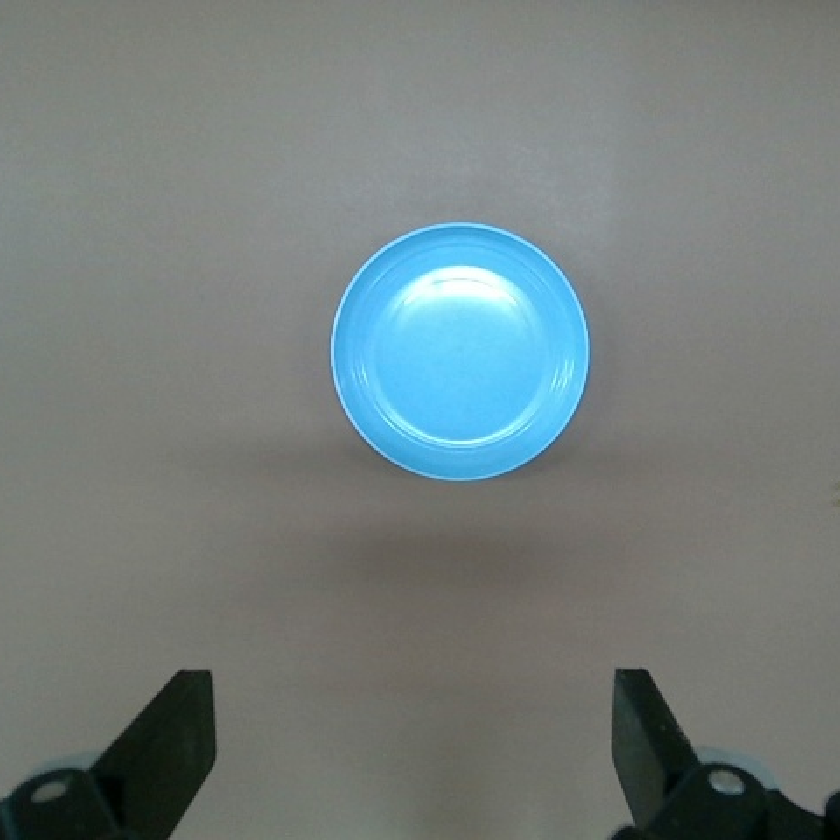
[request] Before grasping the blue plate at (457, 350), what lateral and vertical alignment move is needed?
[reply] Right: 0.009 metres, then up: 0.090 metres.
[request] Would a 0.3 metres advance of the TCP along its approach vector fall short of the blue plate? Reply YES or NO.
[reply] YES.
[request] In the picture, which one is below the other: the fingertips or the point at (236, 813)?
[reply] The point at (236, 813).
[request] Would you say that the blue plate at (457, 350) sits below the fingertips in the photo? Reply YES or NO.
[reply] NO.
